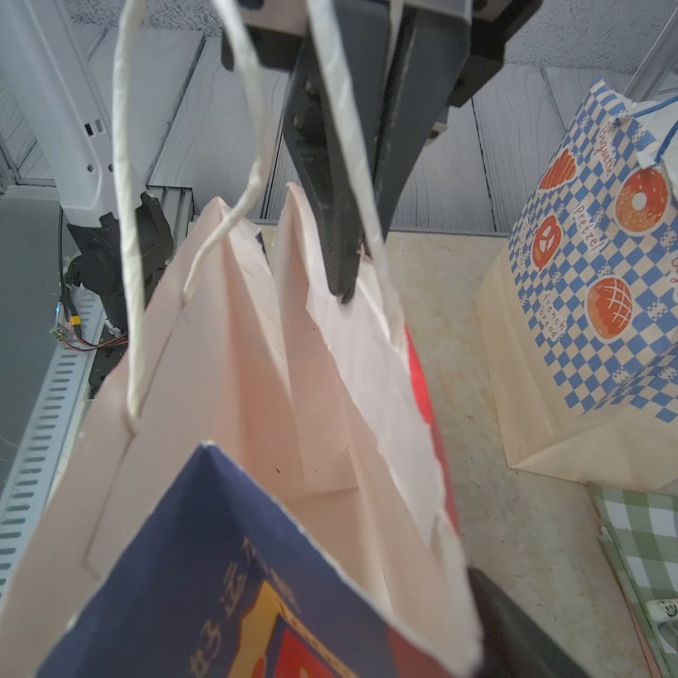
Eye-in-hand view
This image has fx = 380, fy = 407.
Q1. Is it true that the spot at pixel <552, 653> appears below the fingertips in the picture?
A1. yep

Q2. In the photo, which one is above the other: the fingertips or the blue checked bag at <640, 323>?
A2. the blue checked bag at <640, 323>

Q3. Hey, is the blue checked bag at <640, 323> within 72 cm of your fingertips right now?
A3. yep

